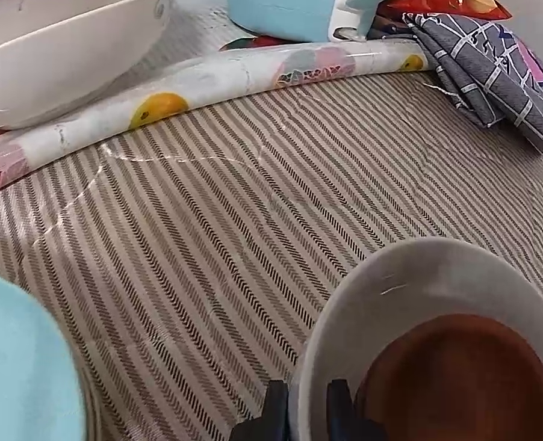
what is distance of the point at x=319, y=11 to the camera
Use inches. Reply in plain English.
Measured from the camera, the point at x=319, y=11 is 11.3 in away.
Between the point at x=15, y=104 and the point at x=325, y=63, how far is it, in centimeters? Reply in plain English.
The actual distance between the point at x=325, y=63 and the point at x=15, y=104 is close to 21.4 cm.
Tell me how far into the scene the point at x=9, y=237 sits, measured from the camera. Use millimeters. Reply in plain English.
Looking through the camera, the point at x=9, y=237 is about 162 mm away.
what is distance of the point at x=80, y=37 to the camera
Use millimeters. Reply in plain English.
From where the picture was taken, the point at x=80, y=37 is about 151 mm away.
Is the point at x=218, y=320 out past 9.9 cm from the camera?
Yes
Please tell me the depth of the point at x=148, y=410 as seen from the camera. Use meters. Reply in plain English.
The z-distance from the camera to the point at x=148, y=410 is 0.128 m.
